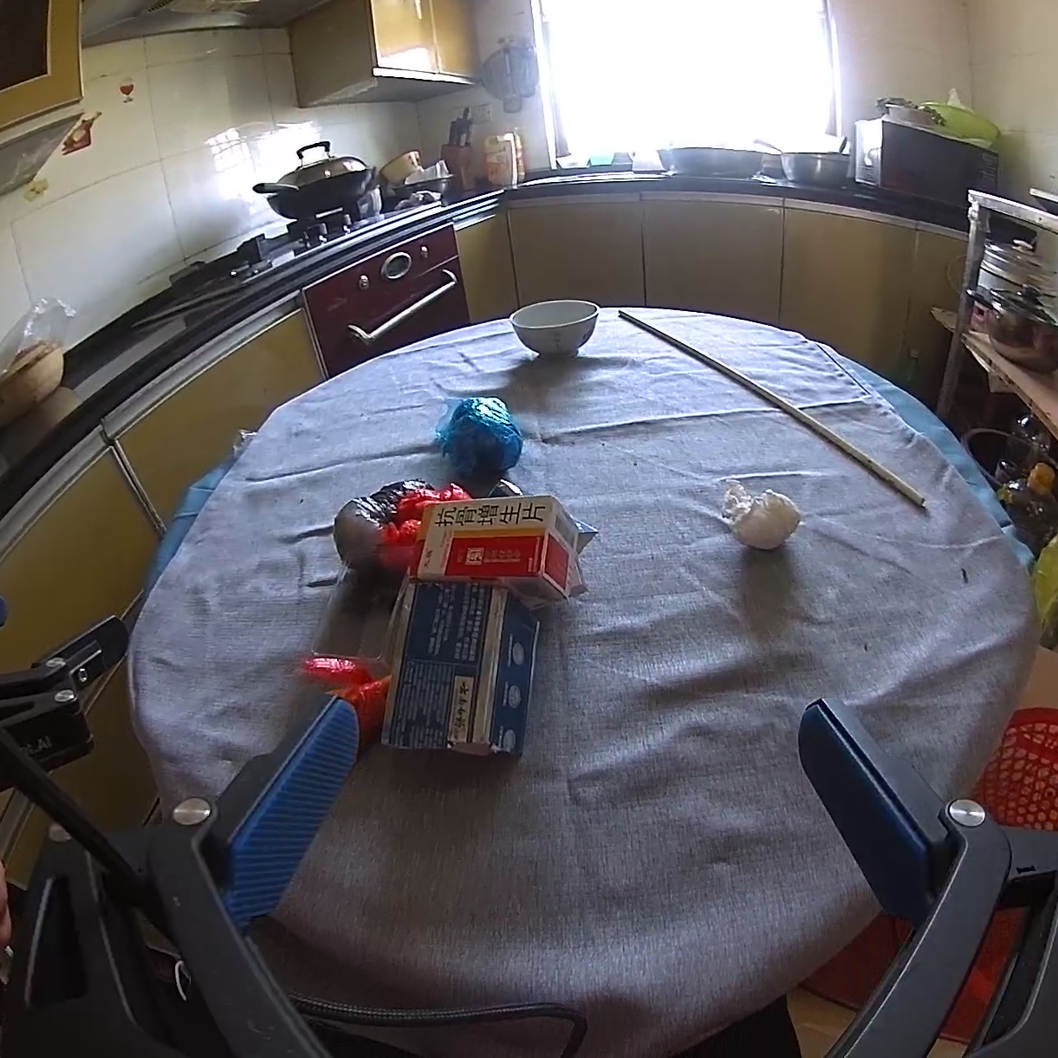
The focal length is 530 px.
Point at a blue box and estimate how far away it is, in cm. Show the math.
Pixel: (461, 637)
Opposite edges: (392, 661), (533, 672)
Apparent size = √((533 − 392)² + (672 − 661)²) = 141 px
Physical size ≈ 7.8 cm
Distance from the camera = focal length × physical size ÷ apparent size = 530 × 7.8 ÷ 141 = 29.3 cm
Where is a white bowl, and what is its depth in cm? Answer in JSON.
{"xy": [557, 324], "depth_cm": 67.5}
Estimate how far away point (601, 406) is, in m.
0.555
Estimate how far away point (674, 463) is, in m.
0.467
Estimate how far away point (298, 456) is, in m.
0.553
